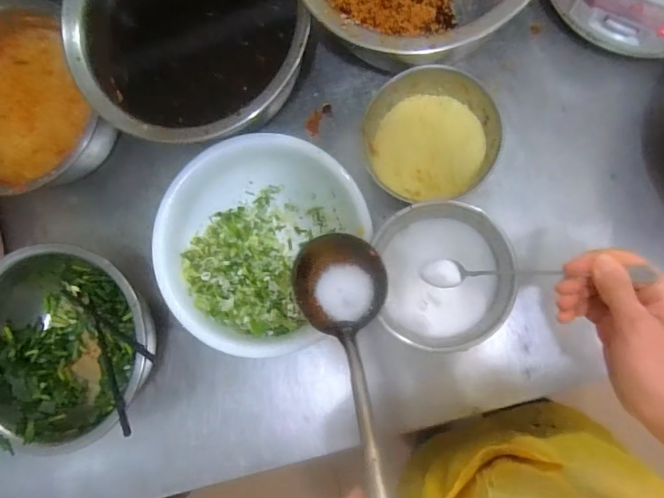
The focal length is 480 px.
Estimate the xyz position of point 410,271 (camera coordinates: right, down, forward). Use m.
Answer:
(0.089, 0.026, 0.541)

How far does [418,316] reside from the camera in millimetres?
533

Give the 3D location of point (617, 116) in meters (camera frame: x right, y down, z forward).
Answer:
(0.335, -0.155, 0.566)

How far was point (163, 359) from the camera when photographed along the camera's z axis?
623 mm

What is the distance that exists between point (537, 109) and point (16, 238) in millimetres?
708

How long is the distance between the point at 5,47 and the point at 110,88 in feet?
0.647

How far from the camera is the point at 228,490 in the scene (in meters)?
1.549

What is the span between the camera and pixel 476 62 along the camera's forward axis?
1.941ft

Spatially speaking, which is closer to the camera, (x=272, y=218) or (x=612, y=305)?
(x=612, y=305)

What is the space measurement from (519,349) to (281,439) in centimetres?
30.8

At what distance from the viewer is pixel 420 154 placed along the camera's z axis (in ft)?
1.880

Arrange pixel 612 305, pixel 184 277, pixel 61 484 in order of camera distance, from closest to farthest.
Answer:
pixel 612 305
pixel 184 277
pixel 61 484

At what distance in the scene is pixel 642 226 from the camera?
56.4 centimetres

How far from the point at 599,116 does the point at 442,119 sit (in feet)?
0.610

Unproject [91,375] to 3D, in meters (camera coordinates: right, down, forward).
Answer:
(-0.321, 0.169, 0.632)

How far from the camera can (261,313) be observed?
0.547 m

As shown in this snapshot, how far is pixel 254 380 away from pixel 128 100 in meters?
0.370

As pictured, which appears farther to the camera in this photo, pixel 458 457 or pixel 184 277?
pixel 458 457

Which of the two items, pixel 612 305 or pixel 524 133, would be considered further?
pixel 524 133

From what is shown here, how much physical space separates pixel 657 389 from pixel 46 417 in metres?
0.659

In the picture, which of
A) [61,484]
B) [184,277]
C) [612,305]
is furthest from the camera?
[61,484]

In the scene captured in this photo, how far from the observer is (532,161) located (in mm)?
575

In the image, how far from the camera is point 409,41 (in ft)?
1.511
